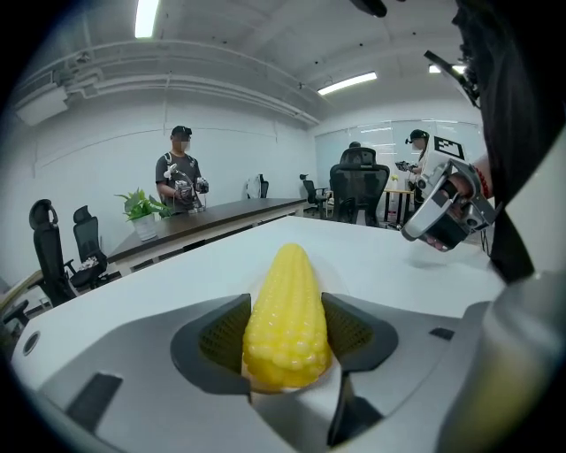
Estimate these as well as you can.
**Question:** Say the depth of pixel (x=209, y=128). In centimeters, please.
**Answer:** 198.3

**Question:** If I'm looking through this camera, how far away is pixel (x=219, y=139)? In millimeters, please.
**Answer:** 2172

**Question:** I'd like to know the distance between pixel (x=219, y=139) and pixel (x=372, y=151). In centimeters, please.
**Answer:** 260.6

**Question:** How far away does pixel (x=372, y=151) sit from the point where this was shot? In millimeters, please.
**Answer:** 877

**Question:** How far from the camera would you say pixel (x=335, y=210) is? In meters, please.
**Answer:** 1.152

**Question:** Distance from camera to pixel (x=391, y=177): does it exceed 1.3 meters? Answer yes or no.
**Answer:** Yes

